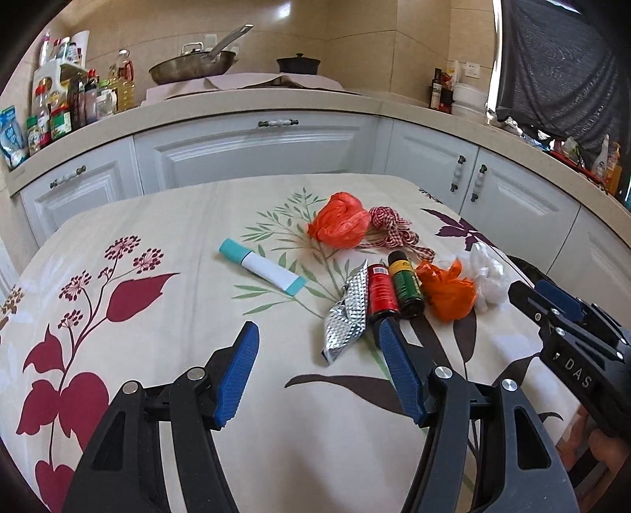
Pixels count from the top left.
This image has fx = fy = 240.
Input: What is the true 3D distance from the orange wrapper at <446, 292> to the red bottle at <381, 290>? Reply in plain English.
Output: They're about 0.054 m apart.
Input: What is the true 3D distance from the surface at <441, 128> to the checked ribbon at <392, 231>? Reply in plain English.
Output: They're about 0.566 m apart.
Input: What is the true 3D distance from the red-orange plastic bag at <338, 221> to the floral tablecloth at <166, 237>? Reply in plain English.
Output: They're about 0.208 m apart.
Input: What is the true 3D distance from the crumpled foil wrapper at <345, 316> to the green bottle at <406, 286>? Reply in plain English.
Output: They're about 0.056 m apart.
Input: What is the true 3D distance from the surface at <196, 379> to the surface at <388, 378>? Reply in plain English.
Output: They're about 0.120 m apart.
